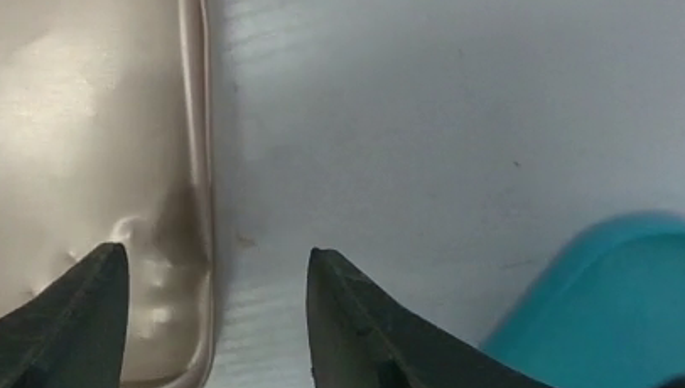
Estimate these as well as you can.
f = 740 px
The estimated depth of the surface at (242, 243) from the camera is 6.9 in.
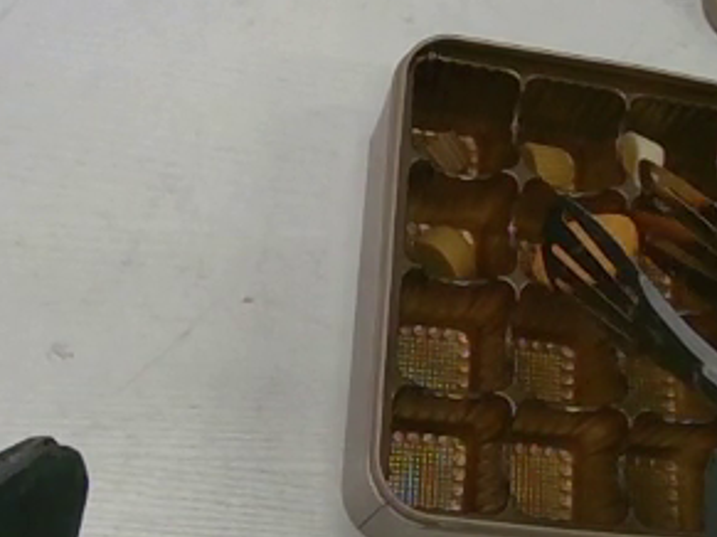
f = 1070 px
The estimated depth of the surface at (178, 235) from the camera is 16.5 in.
